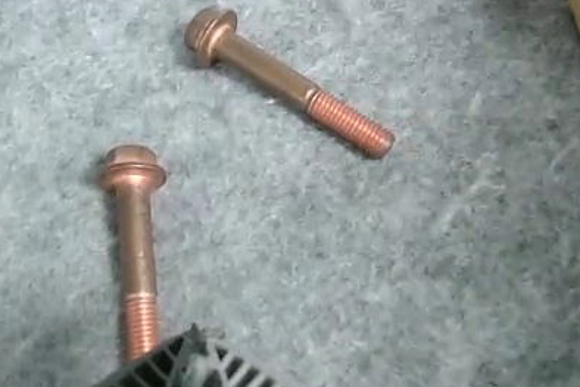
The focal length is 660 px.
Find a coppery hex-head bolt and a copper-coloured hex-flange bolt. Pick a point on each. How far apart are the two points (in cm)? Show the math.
Coppery hex-head bolt: pixel (212, 36), depth ~ 21.5 cm
Copper-coloured hex-flange bolt: pixel (133, 172), depth ~ 20.0 cm
Gap across the image ~ 5.1 cm
Depth gap = 21.5 - 20.0 = 1.5 cm
Total distance = sqrt(gap across the image**2 + depth gap**2) = sqrt(5.1**2 + 1.5**2) = 5.3 cm
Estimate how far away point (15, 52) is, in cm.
23.6
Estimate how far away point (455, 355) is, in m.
0.18
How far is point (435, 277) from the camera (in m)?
0.19
